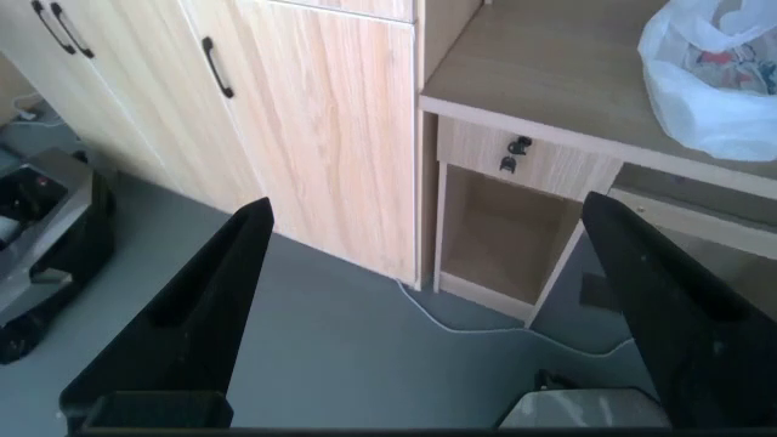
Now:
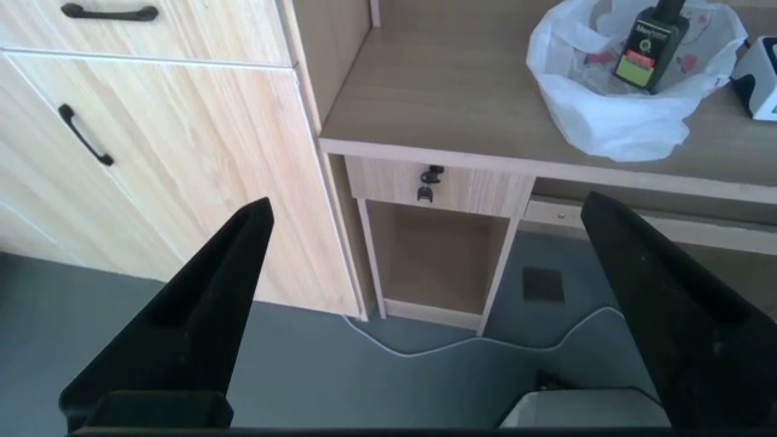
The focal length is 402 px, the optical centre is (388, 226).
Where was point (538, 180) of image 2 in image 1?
[625, 165]
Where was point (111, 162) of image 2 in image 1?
[231, 95]
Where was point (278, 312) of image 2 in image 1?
[340, 268]
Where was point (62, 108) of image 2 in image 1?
[205, 40]
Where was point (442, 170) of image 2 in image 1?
[530, 143]
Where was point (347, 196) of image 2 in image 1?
[432, 157]
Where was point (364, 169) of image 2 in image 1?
[455, 131]
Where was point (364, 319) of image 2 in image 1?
[417, 289]
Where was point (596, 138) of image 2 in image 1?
[698, 131]
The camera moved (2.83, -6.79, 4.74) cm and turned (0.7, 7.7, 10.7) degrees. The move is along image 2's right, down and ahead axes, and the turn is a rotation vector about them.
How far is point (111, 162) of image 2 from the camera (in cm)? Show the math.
Match in image 1: (231, 95)
Lens distortion: small
With the camera's turn undone = (231, 95) rotated by (-0.7, -7.7, -10.7) degrees = (143, 130)
Disparity in x = 143 − 111 = 32 px
Pixels from centre = 143 − 388 = -245 px
Depth = (focal length × move right − pixels from centre × move ahead) / disparity = (402 × 2.83 − (-245) × 4.74) / 32 = (1137.66 − (-1161.3)) / 32 = 2298.96 / 32 = 71.8 cm
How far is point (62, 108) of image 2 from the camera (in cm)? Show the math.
Match in image 1: (205, 40)
Lens distortion: small
With the camera's turn undone = (205, 40) rotated by (-0.7, -7.7, -10.7) degrees = (102, 76)
Disparity in x = 102 − 62 = 40 px
Pixels from centre = 102 − 388 = -286 px
Depth = (focal length × move right − pixels from centre × move ahead) / disparity = (402 × 2.83 − (-286) × 4.74) / 40 = (1137.66 − (-1355.64)) / 40 = 2493.3 / 40 = 62.3 cm
